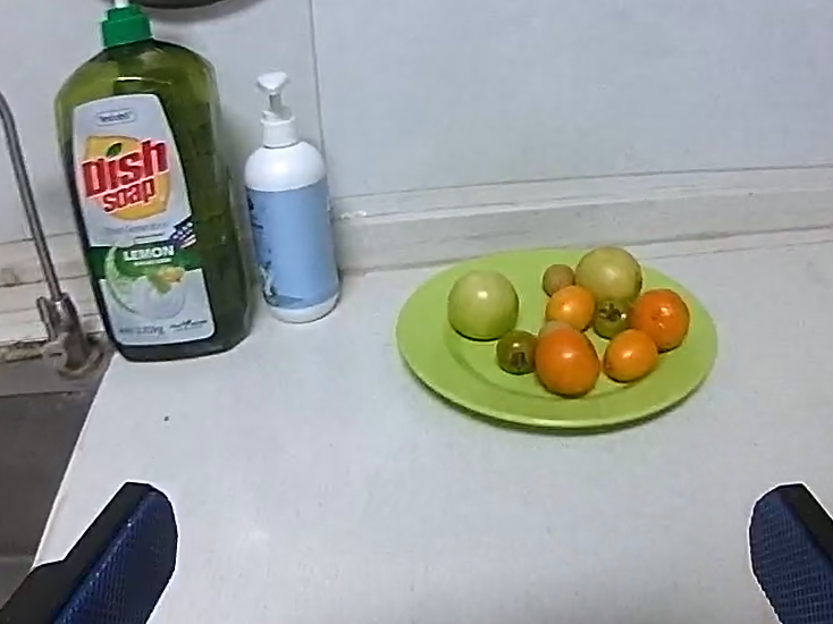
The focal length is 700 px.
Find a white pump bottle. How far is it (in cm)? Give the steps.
Position in the image: (291, 213)
Edge pixels: (248, 203), (329, 192)
Size in the image = sqrt((329 - 248)**2 + (203 - 192)**2) = 82 px
Actual size ~ 5.9 cm
Depth = focal length * actual size / size in the image = 700 * 5.9 / 82 = 50.4 cm
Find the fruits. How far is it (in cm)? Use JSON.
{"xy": [574, 312], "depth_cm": 47.7}
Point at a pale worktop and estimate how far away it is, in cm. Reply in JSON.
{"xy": [472, 599], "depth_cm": 30.3}
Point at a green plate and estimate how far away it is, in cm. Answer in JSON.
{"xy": [659, 401], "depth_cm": 40.0}
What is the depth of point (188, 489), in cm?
36.7
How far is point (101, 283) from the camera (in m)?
0.441
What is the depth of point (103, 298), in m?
0.447
